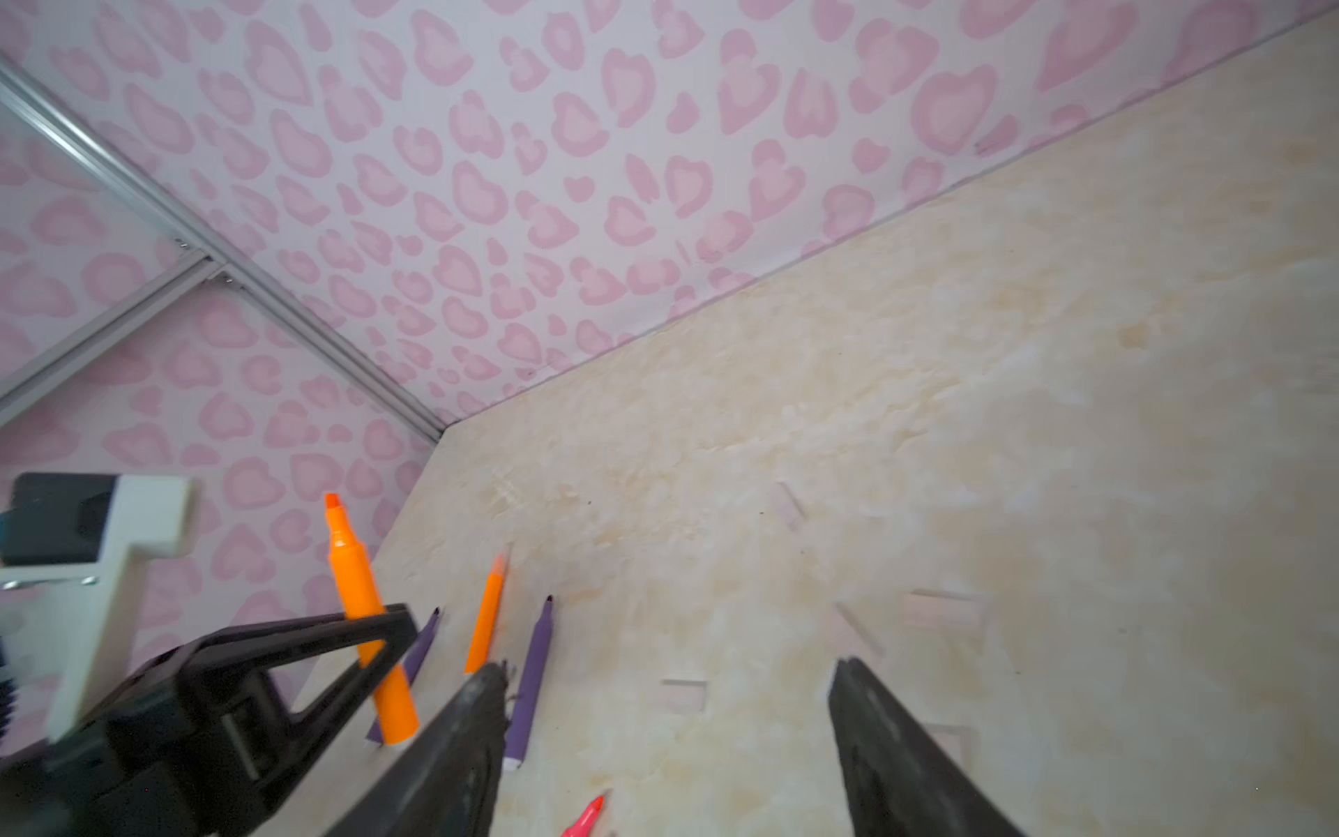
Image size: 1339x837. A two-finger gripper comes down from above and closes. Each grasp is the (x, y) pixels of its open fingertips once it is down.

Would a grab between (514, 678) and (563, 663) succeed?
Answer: Yes

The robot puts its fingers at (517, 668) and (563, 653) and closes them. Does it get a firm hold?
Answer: Yes

